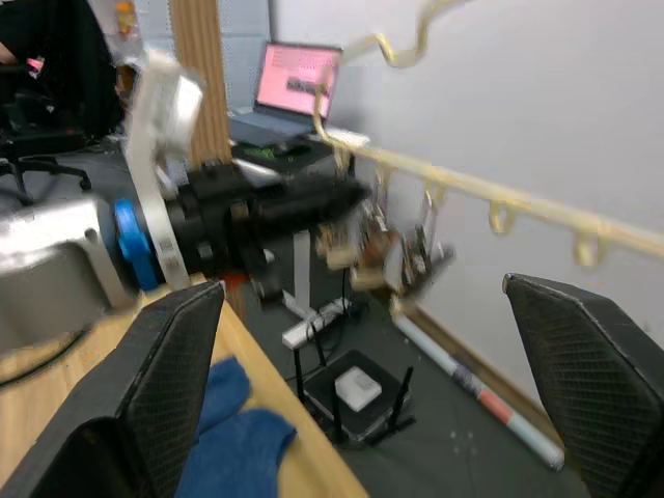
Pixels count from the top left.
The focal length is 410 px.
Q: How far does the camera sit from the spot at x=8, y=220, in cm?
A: About 17.9 cm from the camera.
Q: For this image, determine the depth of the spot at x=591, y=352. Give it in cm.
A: Roughly 7.2 cm from the viewpoint.
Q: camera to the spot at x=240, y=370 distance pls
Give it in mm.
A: Somewhere near 409 mm.
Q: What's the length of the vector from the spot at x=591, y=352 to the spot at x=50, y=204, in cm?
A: 21.5 cm or so.
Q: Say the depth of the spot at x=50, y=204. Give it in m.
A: Somewhere near 0.187 m.
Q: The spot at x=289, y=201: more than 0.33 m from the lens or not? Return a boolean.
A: false
